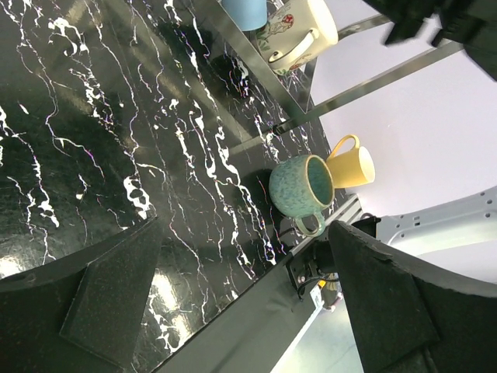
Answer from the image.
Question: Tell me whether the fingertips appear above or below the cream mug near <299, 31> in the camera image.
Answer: below

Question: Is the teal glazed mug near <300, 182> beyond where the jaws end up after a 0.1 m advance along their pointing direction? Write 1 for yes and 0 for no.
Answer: 1

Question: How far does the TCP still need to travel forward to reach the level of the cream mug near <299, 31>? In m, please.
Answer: ~0.432 m

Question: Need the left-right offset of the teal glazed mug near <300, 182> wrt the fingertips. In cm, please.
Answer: right by 8.2 cm

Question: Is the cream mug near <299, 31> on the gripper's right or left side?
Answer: right

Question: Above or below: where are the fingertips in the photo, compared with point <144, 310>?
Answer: above

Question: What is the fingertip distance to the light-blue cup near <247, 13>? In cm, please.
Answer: ~44.3 cm

